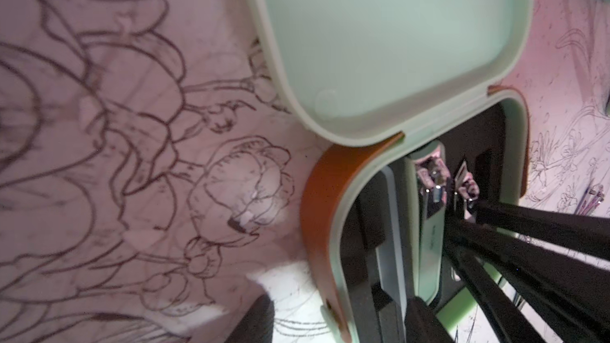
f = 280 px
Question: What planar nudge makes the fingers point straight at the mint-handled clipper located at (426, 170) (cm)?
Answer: 3.1 right, 3.9 up

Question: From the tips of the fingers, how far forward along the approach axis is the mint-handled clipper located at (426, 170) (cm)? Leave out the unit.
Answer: 2.4

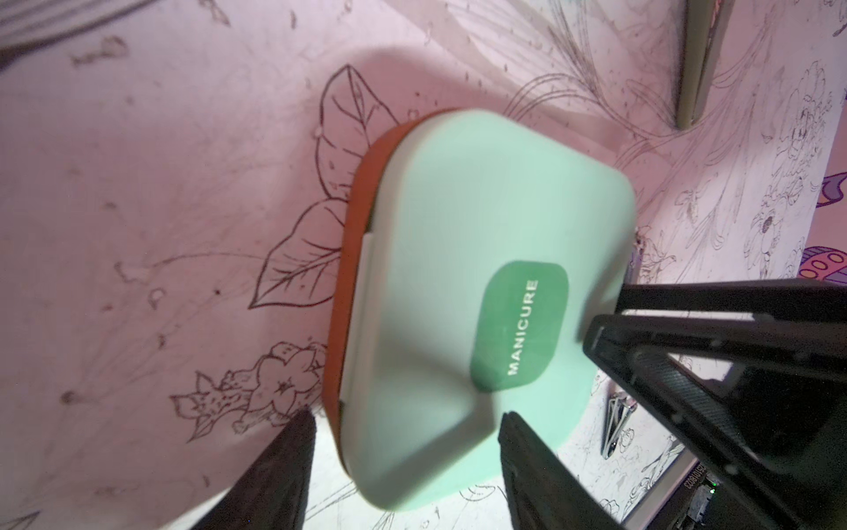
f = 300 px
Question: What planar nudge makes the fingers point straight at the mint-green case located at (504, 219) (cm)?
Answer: 2.6 right, 6.1 up

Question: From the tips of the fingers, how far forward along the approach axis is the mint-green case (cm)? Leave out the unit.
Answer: 1.4

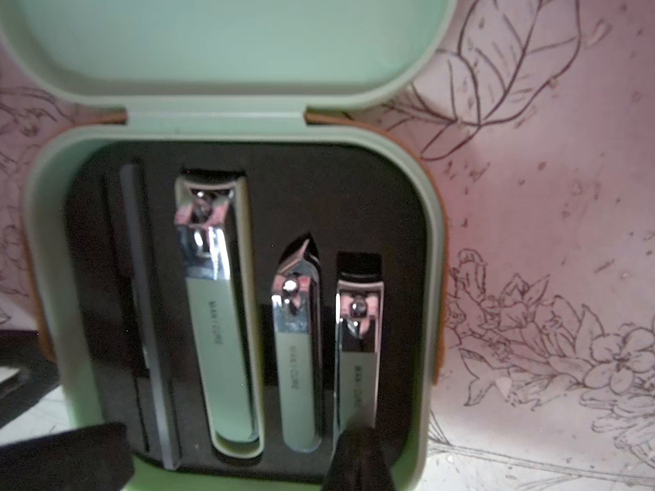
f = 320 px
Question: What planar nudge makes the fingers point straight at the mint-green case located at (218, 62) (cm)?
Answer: 3.6 left, 9.4 up

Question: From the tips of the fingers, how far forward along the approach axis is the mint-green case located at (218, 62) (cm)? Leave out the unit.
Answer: 3.1

